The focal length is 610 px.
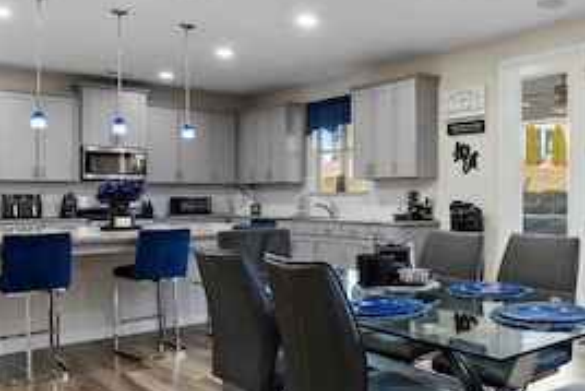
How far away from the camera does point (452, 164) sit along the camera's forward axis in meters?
5.89

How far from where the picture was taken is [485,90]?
550 centimetres

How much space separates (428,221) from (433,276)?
117 inches

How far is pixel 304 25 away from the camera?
5.44 metres

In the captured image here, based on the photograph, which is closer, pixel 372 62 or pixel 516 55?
pixel 516 55

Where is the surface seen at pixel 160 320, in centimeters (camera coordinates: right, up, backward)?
(-93, -96, -505)

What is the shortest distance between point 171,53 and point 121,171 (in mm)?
2076

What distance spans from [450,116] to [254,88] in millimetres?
3500

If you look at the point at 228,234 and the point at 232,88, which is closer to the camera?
the point at 228,234

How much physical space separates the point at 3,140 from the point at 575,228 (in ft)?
20.8

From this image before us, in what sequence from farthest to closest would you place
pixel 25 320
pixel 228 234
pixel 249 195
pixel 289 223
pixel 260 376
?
pixel 249 195
pixel 289 223
pixel 25 320
pixel 228 234
pixel 260 376

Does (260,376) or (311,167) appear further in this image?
(311,167)

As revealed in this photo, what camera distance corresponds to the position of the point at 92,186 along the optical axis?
27.7ft

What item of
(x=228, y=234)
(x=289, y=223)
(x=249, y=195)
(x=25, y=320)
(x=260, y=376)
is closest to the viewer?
(x=260, y=376)

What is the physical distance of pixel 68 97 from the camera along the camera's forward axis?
814cm

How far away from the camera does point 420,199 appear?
6331 millimetres

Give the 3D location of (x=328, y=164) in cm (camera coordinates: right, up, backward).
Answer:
(53, 39, -799)

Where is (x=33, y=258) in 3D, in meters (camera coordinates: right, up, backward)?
(-1.51, -0.40, -4.30)

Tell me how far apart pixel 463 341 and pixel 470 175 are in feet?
13.5

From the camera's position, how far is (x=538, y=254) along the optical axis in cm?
298

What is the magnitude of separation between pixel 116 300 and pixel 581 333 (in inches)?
151

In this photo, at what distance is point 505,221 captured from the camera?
17.3 ft

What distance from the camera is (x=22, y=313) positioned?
5.02 m
